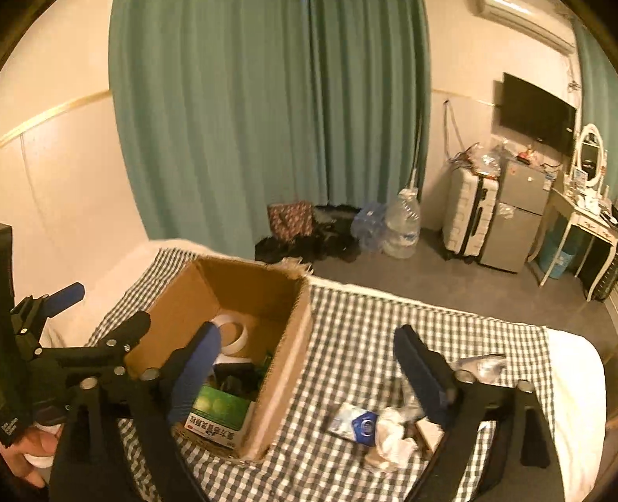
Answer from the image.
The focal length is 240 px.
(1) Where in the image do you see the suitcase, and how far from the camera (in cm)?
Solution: column 467, row 215, 131.6 centimetres
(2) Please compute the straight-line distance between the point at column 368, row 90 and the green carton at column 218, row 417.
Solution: 205.0 centimetres.
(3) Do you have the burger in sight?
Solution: Nope.
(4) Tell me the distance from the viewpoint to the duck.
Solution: Not in the image.
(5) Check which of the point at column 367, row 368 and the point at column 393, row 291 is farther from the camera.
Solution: The point at column 393, row 291.
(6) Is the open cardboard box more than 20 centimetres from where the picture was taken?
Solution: Yep.
